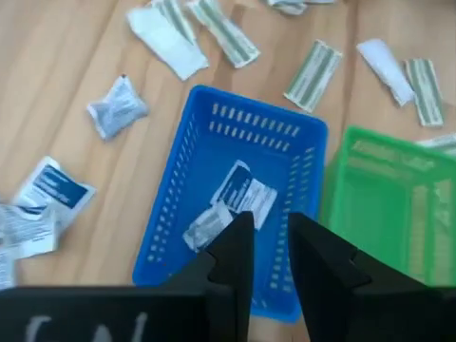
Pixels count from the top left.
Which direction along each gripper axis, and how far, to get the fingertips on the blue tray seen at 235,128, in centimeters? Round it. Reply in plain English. Should be 2 centimeters to the left, 0 centimeters up and 17 centimeters forward.
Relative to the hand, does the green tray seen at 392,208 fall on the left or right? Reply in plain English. The answer is right.
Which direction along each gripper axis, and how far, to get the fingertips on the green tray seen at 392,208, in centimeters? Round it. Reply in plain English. The TCP reaches the green tray seen at 392,208 after a tool-frame translation of 13 centimeters to the right, 8 centimeters down and 17 centimeters forward.
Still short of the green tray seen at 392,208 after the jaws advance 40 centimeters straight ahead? No.
